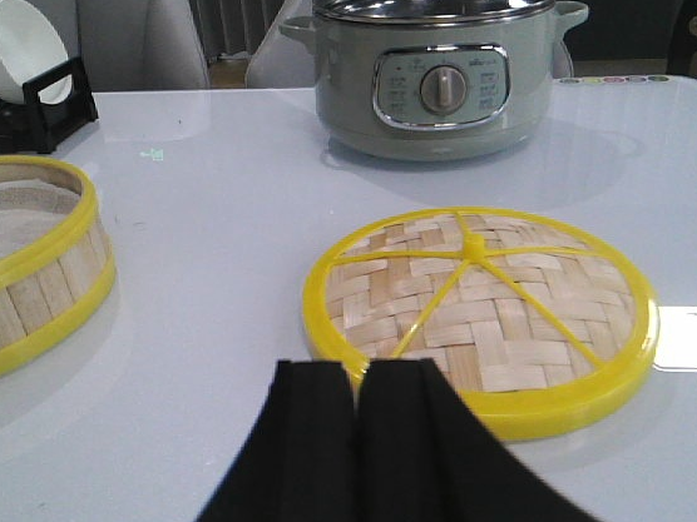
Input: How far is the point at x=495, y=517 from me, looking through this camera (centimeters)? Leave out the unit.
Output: 6.9
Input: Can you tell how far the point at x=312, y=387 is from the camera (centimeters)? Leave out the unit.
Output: 10.4
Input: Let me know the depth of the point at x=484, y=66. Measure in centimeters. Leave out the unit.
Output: 52.9
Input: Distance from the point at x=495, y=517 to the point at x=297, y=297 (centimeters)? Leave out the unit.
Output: 36.4
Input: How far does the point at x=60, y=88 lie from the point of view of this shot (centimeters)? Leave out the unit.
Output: 71.8
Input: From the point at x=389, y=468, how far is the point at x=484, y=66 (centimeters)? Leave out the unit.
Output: 49.8
